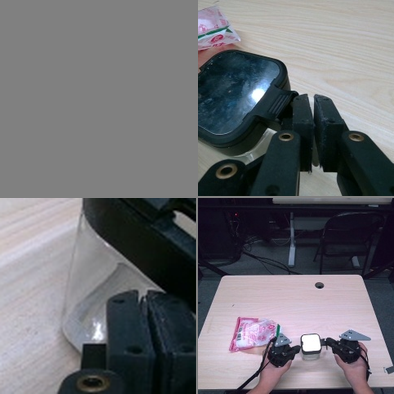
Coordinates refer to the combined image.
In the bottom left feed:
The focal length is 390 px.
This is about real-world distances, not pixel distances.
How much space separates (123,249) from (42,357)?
0.234 feet

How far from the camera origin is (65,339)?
0.543 feet

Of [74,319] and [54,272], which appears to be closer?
[74,319]

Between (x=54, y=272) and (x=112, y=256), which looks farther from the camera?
(x=54, y=272)

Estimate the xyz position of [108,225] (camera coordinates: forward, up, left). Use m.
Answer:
(0.103, 0.018, -0.003)

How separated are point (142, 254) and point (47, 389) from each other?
2.96 inches

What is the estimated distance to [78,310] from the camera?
0.132m

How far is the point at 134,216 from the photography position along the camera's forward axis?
95 mm

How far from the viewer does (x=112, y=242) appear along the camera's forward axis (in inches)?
4.17

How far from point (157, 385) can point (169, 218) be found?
0.132 feet

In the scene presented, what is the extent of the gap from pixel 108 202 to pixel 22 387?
8.4 centimetres

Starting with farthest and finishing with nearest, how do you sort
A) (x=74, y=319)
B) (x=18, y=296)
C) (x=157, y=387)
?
(x=18, y=296) → (x=74, y=319) → (x=157, y=387)

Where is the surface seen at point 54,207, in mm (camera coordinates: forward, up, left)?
(210, 46, 22)

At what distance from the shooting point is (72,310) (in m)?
0.137

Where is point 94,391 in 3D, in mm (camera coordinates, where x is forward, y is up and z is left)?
(72, -18, 1)

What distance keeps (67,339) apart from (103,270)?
0.223 feet

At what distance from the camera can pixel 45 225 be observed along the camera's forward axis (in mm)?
202

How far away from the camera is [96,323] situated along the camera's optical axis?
130 millimetres

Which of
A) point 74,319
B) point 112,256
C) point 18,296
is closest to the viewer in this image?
point 112,256

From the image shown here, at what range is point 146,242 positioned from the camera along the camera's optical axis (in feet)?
0.318

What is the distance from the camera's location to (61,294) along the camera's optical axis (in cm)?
17.8

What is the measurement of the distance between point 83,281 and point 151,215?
0.130 feet
